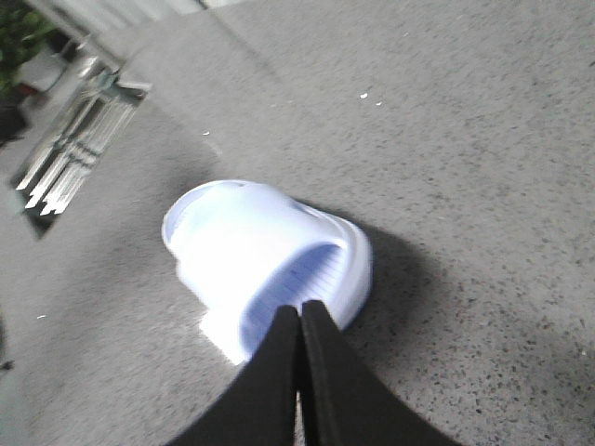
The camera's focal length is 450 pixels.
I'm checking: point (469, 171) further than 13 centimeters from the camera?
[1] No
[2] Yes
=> 2
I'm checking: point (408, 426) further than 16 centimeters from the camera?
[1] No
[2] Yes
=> 1
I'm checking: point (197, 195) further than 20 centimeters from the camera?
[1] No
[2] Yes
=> 2
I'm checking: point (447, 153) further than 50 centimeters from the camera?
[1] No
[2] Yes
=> 1
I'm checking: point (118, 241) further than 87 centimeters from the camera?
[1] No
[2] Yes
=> 1
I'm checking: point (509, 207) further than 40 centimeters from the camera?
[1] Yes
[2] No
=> 2
